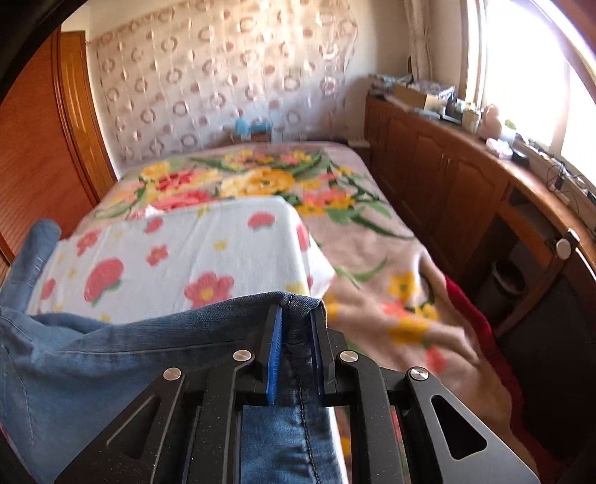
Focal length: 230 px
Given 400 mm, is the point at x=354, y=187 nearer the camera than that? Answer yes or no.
No.

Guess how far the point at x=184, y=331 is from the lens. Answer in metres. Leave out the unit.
0.132

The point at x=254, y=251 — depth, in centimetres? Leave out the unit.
19.9

